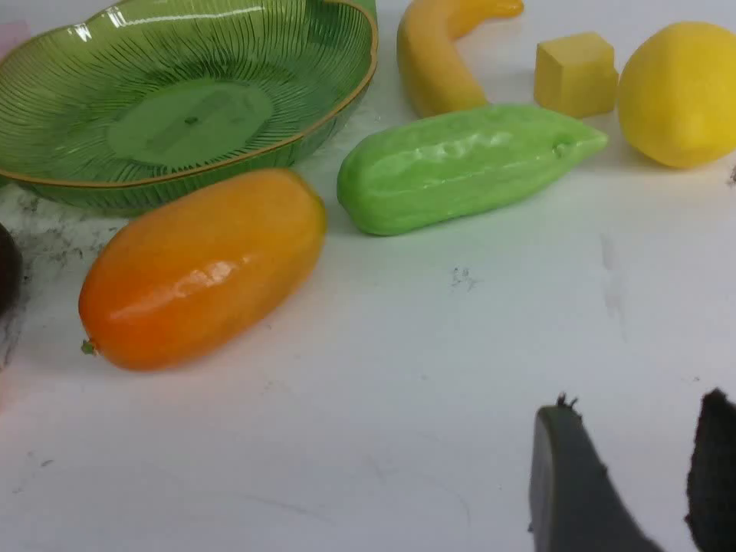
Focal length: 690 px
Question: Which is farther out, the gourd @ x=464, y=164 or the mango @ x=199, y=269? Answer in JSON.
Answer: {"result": "gourd"}

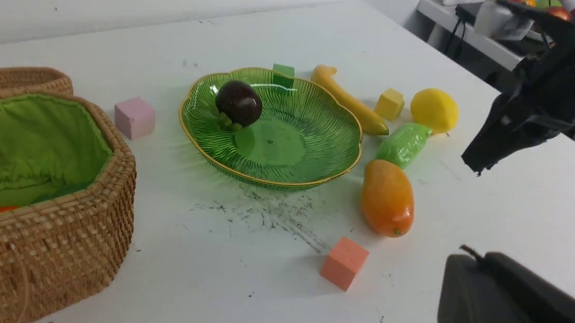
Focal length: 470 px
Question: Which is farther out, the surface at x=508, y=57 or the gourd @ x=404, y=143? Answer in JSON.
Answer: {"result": "surface at x=508, y=57"}

